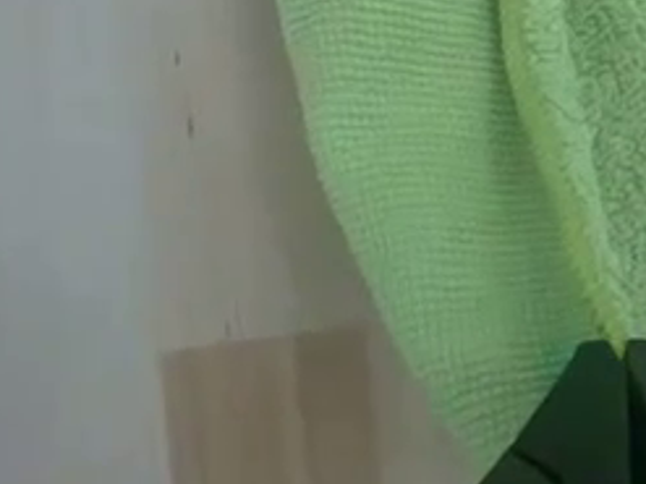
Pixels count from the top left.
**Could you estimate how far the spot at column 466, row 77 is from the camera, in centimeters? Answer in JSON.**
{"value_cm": 15.4}

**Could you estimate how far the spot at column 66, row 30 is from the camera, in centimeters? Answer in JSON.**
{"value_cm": 16.6}

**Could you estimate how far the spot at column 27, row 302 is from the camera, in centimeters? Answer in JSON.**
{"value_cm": 16.3}

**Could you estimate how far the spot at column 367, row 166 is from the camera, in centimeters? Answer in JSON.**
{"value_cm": 15.5}

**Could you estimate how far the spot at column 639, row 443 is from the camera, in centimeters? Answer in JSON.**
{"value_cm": 8.0}

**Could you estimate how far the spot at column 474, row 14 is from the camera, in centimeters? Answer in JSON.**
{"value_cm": 15.5}

